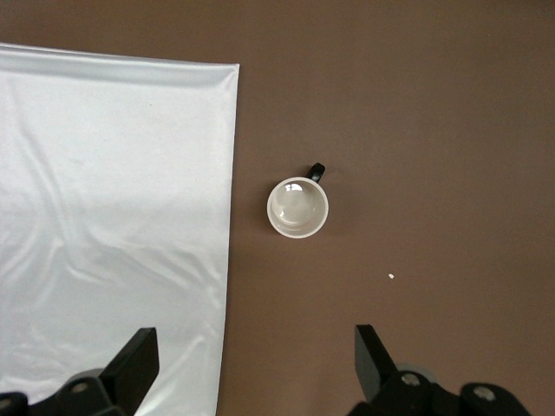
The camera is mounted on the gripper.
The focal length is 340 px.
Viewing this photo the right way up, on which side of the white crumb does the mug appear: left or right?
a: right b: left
b: left
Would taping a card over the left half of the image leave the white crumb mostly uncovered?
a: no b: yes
b: yes
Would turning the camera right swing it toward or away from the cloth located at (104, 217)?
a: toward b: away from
b: away from
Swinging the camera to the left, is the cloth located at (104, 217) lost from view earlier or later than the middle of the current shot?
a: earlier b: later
b: later
